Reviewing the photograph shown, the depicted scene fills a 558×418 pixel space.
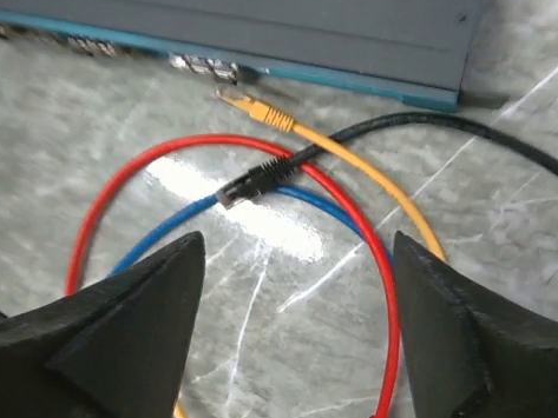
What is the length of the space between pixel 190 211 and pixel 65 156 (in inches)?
3.94

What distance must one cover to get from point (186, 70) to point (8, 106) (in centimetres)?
13.8

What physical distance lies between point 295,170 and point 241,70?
6.7 centimetres

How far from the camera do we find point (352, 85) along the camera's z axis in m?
0.207

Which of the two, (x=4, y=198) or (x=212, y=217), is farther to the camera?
(x=4, y=198)

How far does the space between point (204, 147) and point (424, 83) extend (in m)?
0.137

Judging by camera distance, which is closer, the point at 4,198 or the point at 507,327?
the point at 507,327

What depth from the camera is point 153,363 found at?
0.109m

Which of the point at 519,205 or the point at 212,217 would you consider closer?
the point at 519,205

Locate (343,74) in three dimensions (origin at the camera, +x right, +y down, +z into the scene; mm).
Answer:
(29, -61, 205)

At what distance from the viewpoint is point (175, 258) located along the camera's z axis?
0.125 m

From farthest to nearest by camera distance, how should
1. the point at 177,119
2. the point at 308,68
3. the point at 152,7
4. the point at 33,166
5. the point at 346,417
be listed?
the point at 33,166, the point at 177,119, the point at 346,417, the point at 152,7, the point at 308,68

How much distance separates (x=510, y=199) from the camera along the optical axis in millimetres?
225

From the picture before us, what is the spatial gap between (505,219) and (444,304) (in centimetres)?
16.0

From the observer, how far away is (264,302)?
273 millimetres

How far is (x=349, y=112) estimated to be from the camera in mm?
249

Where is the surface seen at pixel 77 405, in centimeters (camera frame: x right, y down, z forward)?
(-3.2, 3.1, 7.6)

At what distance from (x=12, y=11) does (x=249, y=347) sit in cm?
23.4

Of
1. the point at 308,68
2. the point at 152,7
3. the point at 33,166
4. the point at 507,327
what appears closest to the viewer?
the point at 507,327

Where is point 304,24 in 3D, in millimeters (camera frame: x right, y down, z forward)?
(12, -85, 209)

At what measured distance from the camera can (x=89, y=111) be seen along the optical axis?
0.997ft

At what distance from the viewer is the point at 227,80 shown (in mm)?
257

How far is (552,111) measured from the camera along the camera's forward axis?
0.215 m
